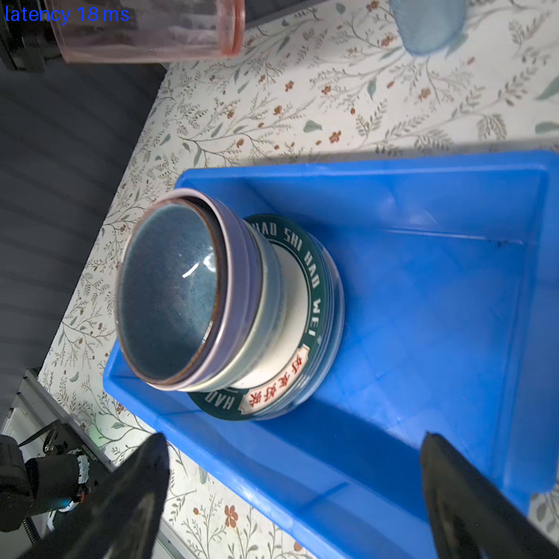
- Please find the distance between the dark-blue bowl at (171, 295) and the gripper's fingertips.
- 26.1 cm
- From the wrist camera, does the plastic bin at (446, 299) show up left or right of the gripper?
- right
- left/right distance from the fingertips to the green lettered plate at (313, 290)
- 1.9 cm right
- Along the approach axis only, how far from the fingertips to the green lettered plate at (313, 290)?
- 19.5 cm
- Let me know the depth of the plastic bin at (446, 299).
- 26.7 cm
